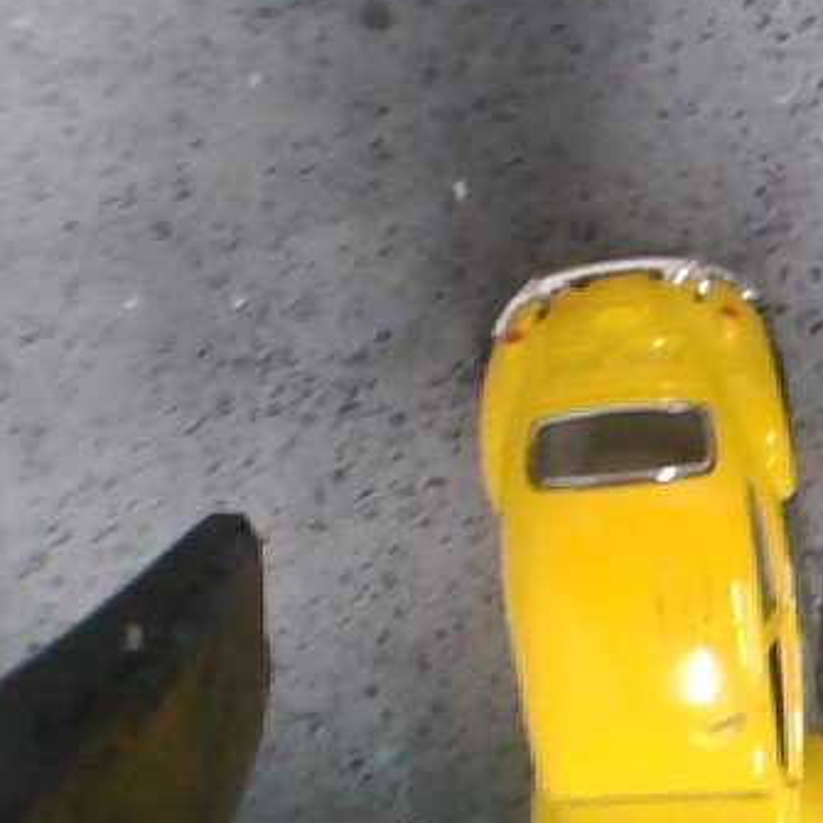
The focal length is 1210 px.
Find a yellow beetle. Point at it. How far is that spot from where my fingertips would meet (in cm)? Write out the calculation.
Where the fingertips would meet: at (528, 654), depth ≈ 11.6 cm
Yellow beetle: at (637, 443), depth ≈ 16.2 cm
Ahead = object depth − fingertip depth = 16.2 − 11.6 = 4.6 cm
Right of the fingertips ≈ 1.4 cm
Down from the fingertips ≈ -1.5 cm
Distance = √(ahead² + right² + down²) = √(4.6² + 1.4² + (-1.5)²) = 5.0 cm
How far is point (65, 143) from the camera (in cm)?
20.0
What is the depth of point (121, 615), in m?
0.090
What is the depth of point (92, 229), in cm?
20.1
